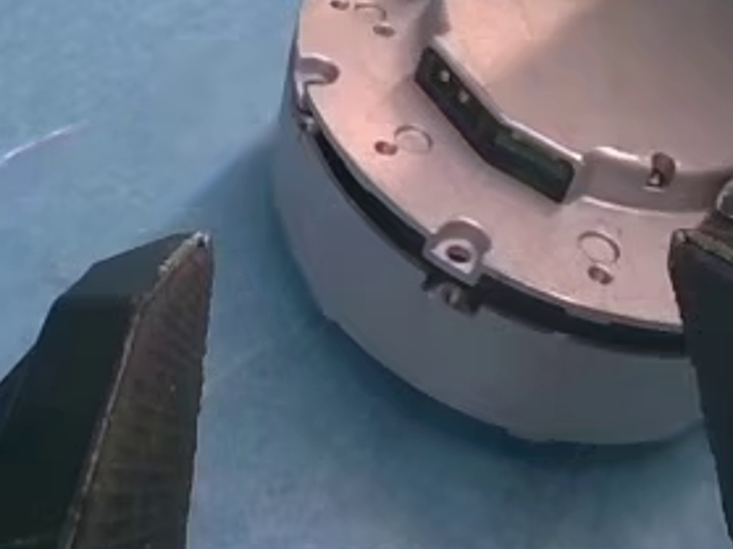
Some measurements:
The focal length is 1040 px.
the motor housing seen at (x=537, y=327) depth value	14 cm
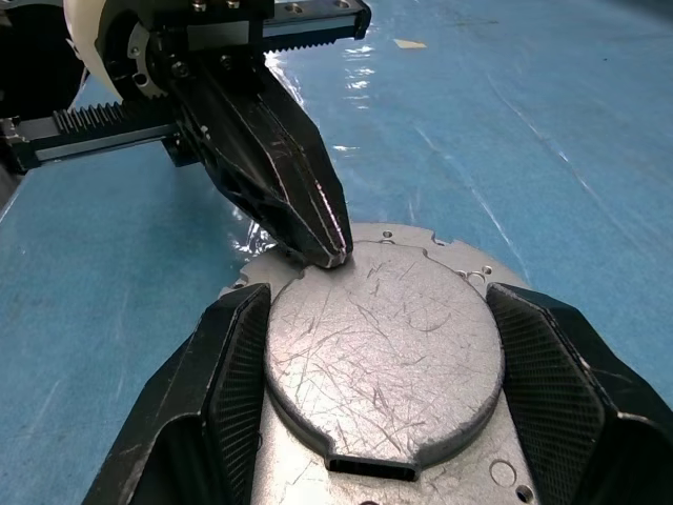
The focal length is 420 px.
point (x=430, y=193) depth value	20 cm
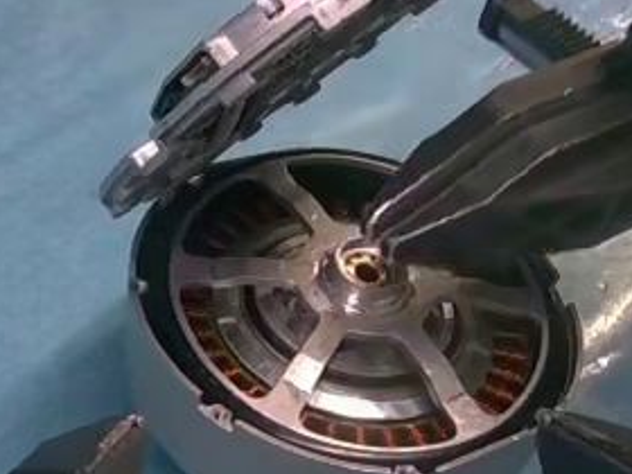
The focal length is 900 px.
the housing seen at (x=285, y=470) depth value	15 cm
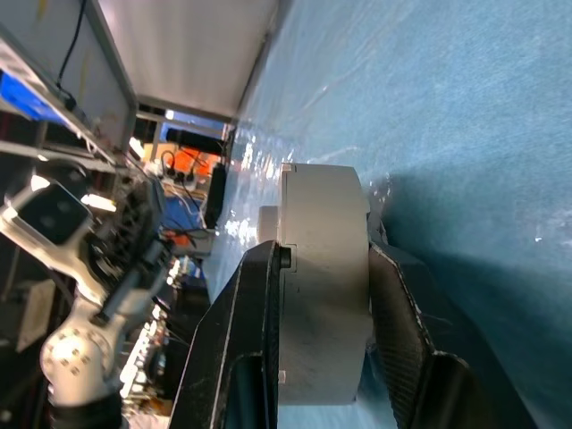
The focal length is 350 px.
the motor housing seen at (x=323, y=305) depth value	9 cm
